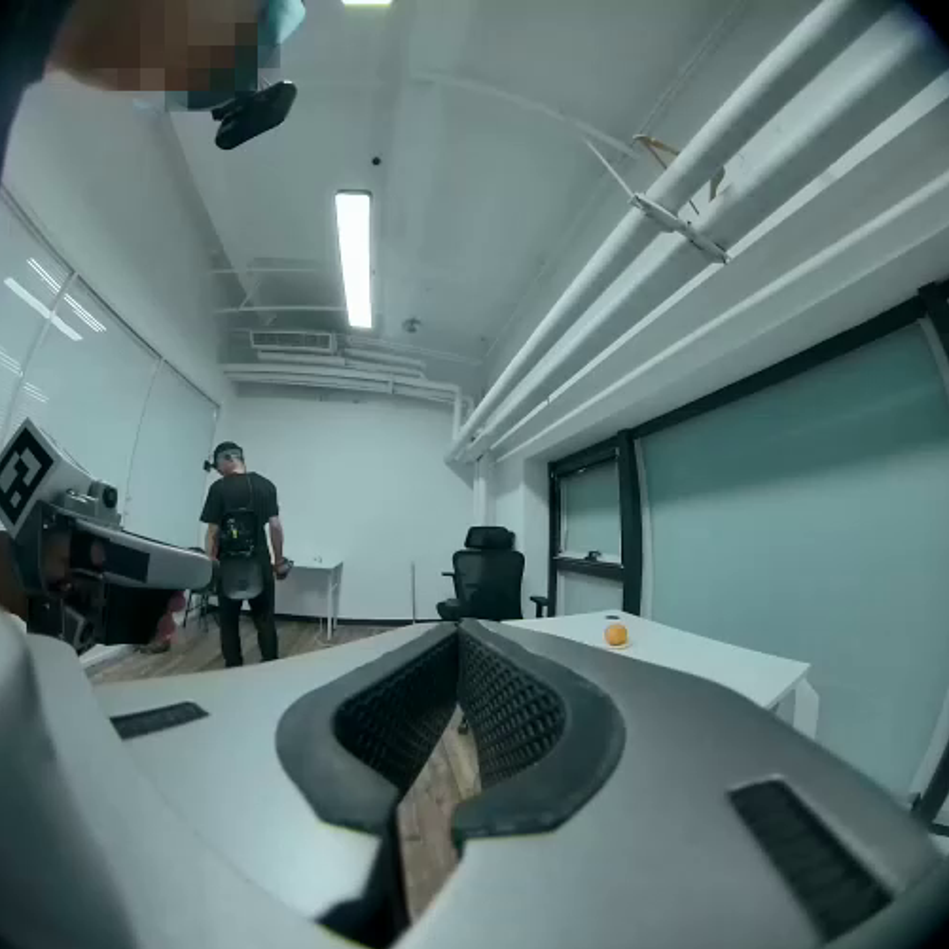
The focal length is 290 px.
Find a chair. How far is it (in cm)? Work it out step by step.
Position in the image: (485, 567)
Edge pixels: (447, 573), (521, 573)
Apparent size = 521 - 447 = 74 px
Physical size ≈ 53.6 cm
Depth = focal length * physical size / apparent size = 290 * 53.6 / 74 = 210.1 cm
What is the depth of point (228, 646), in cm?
137.0
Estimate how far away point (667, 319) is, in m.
1.00
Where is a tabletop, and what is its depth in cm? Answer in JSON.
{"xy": [703, 662], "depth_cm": 61.0}
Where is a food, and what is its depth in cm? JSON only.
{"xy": [616, 635], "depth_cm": 82.8}
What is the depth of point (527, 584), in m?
2.38
